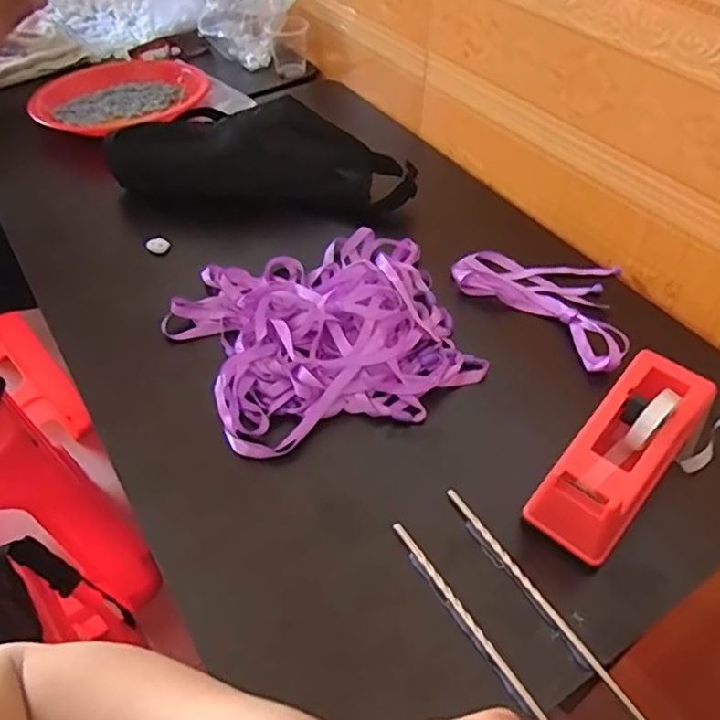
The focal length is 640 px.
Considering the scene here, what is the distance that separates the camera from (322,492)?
0.475 meters

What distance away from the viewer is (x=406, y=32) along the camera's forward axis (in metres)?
0.790

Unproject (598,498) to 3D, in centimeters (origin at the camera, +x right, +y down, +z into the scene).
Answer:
(15.0, 8.7, 40.0)

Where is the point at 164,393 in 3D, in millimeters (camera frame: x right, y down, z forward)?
(-186, 32, 607)

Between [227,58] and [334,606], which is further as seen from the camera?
[227,58]

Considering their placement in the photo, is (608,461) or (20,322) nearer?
(608,461)

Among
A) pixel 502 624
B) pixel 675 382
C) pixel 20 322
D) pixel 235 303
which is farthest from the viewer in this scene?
pixel 20 322

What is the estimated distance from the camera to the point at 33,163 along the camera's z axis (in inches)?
33.77

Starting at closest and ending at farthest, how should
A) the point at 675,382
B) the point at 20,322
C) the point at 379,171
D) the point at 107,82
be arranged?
the point at 675,382
the point at 379,171
the point at 107,82
the point at 20,322

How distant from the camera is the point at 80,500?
1.074 metres

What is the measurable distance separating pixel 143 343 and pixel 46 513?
49.9 cm

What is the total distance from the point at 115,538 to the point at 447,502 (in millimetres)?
918

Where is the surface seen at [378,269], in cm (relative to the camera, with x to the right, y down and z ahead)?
(1.8, -8.7, 61.0)

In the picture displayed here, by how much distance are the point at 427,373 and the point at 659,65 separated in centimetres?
32.4

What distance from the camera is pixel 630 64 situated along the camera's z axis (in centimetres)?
56.0

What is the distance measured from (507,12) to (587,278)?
0.280 metres

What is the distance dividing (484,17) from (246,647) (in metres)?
0.637

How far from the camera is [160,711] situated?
12.27 inches

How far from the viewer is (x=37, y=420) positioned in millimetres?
1437

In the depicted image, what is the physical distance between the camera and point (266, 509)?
0.470 metres

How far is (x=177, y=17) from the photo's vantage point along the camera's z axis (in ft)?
3.622

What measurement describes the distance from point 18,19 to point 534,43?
860 mm
